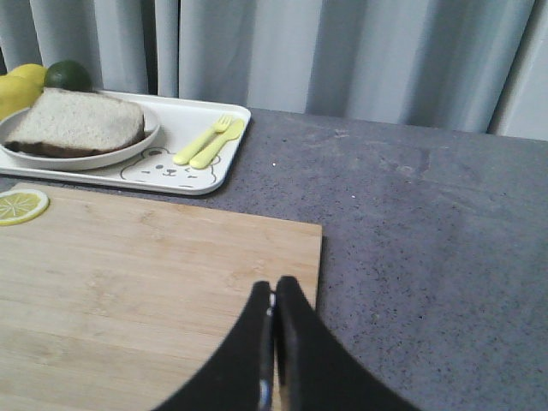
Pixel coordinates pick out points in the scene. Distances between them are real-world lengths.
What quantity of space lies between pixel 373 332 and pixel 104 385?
19.8 cm

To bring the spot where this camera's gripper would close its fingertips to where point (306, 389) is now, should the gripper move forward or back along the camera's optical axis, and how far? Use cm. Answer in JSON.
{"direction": "back", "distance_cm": 5.1}

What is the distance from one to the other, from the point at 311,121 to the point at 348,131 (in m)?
0.065

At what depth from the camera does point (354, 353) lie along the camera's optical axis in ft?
1.044

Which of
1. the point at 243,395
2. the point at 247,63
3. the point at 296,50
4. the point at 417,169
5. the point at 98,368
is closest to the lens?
the point at 243,395

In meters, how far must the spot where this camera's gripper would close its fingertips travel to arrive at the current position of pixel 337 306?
0.252

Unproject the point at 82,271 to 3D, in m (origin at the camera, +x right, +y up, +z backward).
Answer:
(-0.155, -0.063, -0.349)

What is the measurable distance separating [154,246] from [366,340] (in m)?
0.198

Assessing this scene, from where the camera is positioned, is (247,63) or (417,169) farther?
(247,63)

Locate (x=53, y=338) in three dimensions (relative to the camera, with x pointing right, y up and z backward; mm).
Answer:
(-151, -99, -295)

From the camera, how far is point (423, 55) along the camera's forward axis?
2.161ft

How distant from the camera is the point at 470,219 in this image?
1.565 ft

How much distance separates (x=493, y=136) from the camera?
673mm

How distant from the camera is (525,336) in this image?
342 millimetres

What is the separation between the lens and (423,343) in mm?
330

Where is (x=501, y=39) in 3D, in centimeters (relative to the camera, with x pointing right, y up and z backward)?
(33.8, 22.9, -62.5)

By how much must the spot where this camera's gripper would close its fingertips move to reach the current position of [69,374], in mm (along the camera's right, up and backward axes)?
(-132, -83, -156)

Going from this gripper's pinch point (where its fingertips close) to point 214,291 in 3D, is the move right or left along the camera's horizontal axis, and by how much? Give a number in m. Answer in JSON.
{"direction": "left", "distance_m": 0.049}

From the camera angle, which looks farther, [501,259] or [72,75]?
[72,75]

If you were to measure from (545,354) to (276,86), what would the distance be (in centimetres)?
55.0

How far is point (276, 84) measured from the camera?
0.731 meters

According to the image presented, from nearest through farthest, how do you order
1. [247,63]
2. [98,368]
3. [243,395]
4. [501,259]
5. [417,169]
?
[243,395]
[98,368]
[501,259]
[417,169]
[247,63]

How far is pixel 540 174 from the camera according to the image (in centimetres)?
57.7

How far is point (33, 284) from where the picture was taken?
33.4 cm

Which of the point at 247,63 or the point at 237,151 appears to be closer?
the point at 237,151

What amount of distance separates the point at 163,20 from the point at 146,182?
33.0 cm

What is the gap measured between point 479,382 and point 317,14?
1.771 feet
